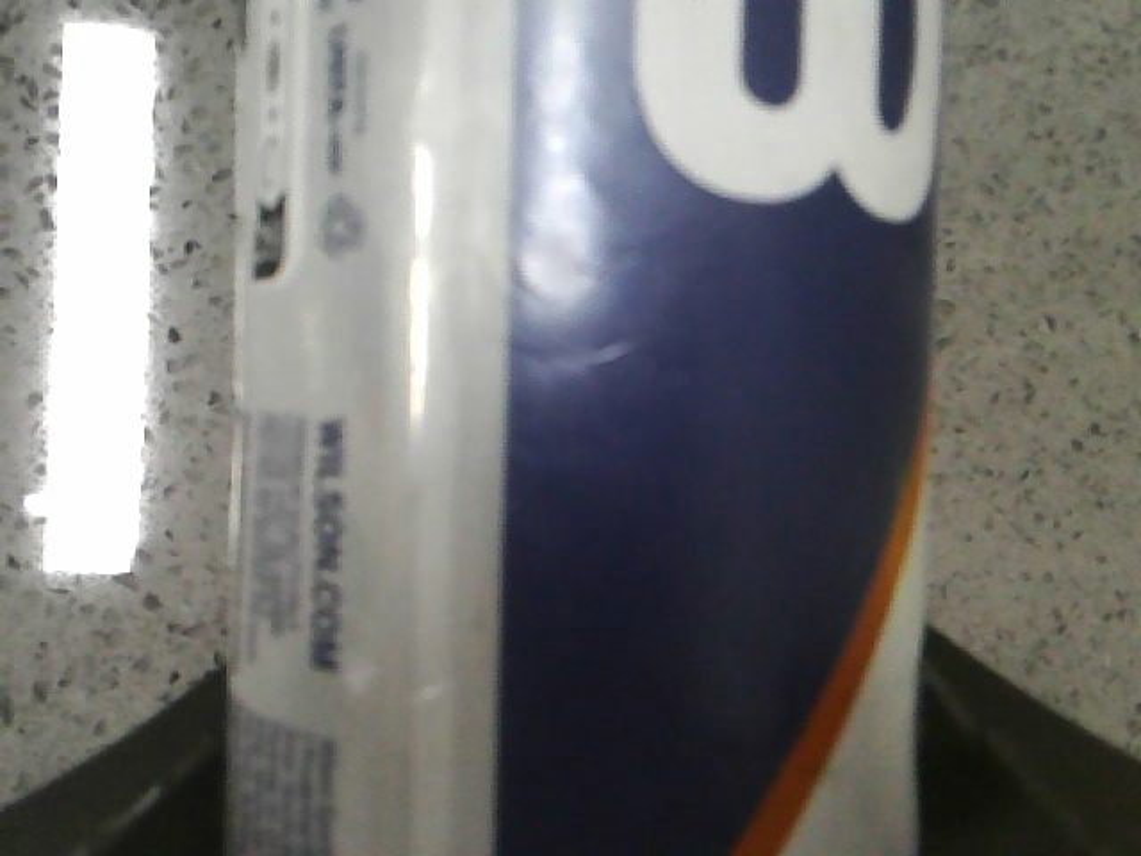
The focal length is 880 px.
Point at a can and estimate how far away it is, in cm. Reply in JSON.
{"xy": [583, 259], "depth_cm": 6.4}
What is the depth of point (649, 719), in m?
0.065
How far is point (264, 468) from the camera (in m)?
0.070
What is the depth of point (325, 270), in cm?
6.6
